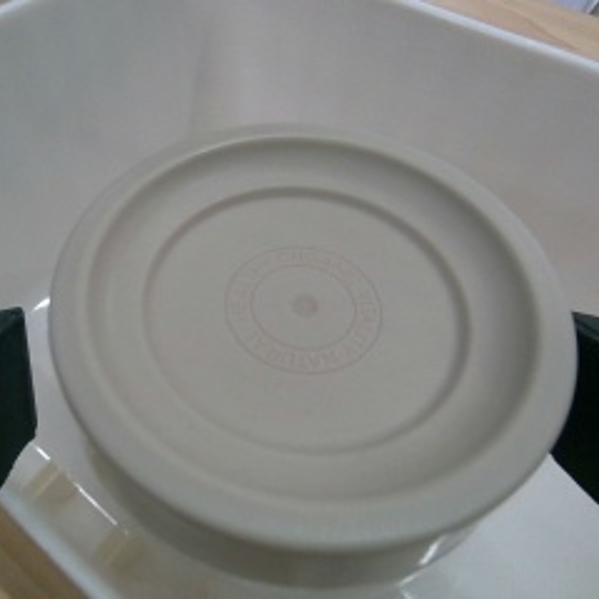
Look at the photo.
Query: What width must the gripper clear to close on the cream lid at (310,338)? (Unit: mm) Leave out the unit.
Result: 74
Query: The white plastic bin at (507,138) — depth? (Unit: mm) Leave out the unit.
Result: 141
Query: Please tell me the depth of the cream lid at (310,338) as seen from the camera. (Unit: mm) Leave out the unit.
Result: 85
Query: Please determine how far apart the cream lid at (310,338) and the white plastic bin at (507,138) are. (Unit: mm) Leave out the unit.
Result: 95
